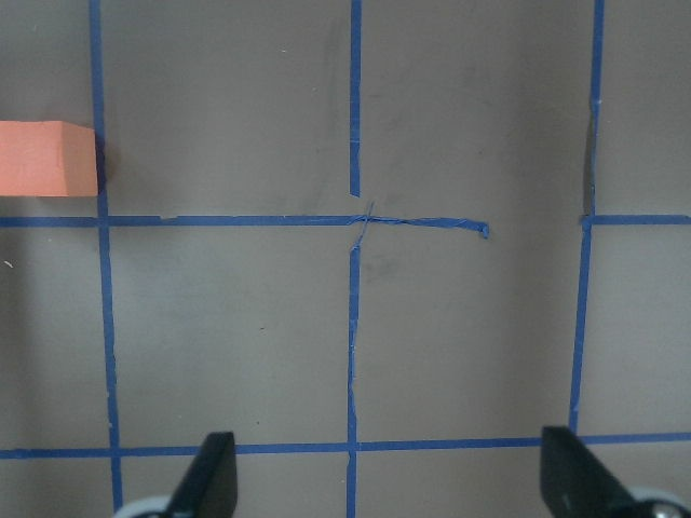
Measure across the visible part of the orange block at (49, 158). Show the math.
Real span ≈ 6.2 cm
Opposite edges: (49, 121), (49, 195)
Span in the image = 195 - 121 = 74 px
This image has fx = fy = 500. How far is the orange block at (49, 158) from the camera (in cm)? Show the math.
Distance = focal length · real span / span in the image = 500 · 6.2 / 74 = 41.9 cm
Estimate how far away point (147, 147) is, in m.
0.480
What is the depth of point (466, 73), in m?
0.487
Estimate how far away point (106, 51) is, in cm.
46.8
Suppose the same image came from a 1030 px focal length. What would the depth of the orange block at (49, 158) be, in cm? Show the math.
Distance = focal length · real span / span in the image = 1030 · 6.2 / 74 = 86.3 cm
